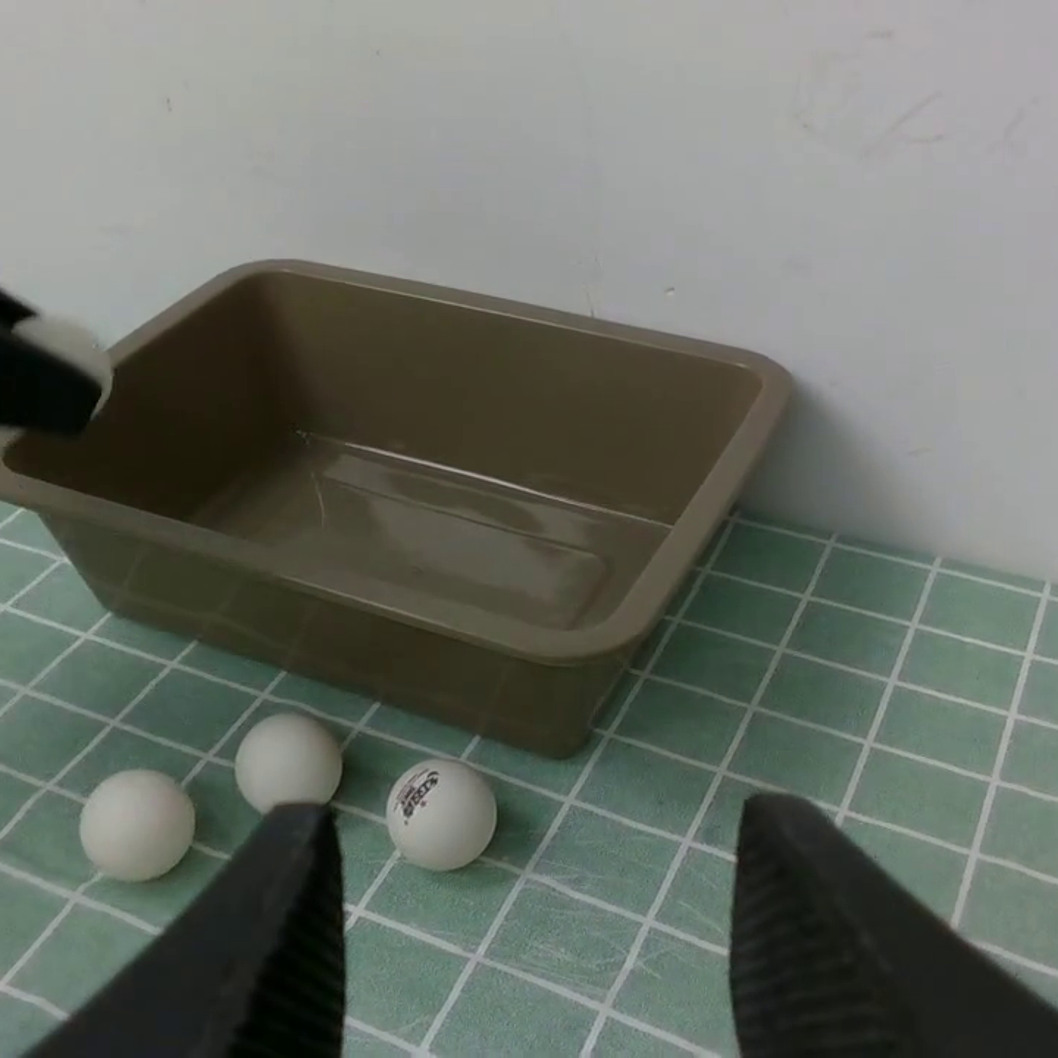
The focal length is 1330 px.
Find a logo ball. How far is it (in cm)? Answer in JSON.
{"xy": [441, 813], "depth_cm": 47.8}
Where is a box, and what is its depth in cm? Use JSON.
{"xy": [404, 609], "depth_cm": 48.2}
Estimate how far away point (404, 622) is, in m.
0.499
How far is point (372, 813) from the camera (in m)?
0.524
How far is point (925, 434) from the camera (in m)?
0.605
